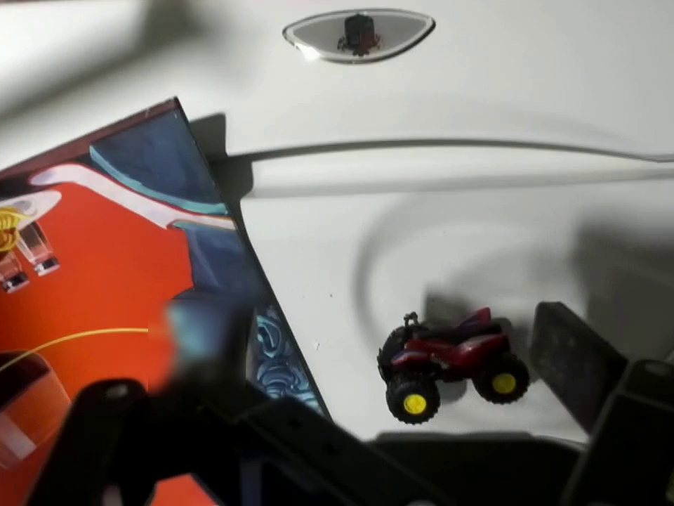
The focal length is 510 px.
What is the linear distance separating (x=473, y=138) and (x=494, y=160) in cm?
2.5

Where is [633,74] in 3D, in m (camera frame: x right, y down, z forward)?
(0.172, -0.104, 0.314)

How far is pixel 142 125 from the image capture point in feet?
0.94

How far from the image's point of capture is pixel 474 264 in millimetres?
331

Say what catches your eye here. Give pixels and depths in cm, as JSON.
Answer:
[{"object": "toy", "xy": [453, 358], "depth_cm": 33.1}, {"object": "magazine", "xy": [90, 278], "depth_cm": 31.5}]

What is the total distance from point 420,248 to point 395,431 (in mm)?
141

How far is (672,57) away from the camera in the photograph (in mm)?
312

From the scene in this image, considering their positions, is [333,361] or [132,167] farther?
[333,361]

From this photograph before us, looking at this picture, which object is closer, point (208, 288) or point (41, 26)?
point (208, 288)

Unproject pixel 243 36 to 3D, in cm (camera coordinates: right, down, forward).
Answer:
(-6.2, -14.4, 34.1)

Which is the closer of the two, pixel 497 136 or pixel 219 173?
pixel 497 136

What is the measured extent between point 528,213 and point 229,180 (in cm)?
19.2

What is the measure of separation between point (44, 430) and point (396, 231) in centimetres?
26.1

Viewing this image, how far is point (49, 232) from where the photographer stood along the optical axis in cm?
30.2

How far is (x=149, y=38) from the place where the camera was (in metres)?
0.34

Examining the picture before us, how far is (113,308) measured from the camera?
32.4 cm

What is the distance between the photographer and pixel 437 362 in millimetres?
333

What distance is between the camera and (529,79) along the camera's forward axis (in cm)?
32.0
